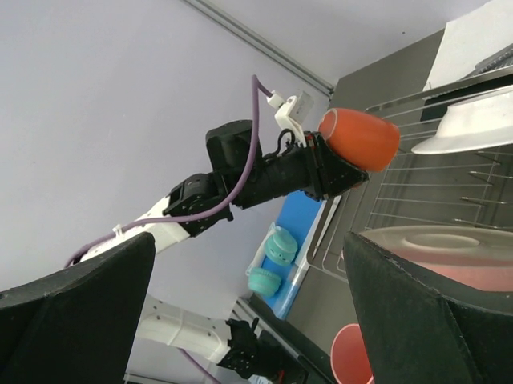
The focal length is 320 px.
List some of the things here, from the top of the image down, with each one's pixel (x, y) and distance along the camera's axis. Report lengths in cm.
white bowl: [485, 121], 30.1 cm
metal dish rack: [473, 189], 45.5 cm
teal plastic container: [281, 248], 73.2 cm
teal plastic container: [264, 282], 73.5 cm
red cup: [349, 363], 42.2 cm

